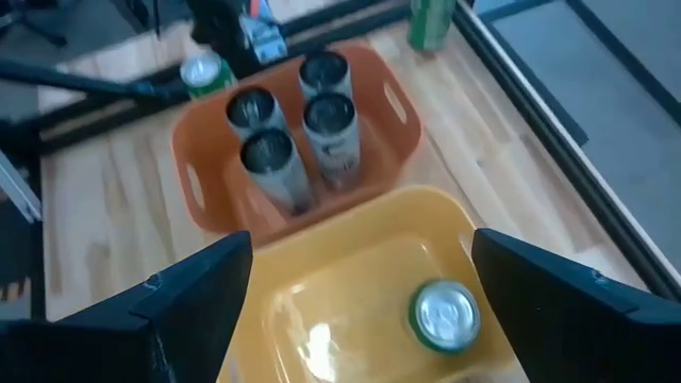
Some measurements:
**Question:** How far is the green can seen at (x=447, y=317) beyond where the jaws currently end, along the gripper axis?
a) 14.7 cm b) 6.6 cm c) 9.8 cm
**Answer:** a

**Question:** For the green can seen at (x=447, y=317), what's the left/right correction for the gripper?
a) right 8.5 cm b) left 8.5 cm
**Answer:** a

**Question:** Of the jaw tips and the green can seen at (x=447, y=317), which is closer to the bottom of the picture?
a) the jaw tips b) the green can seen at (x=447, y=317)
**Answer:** b

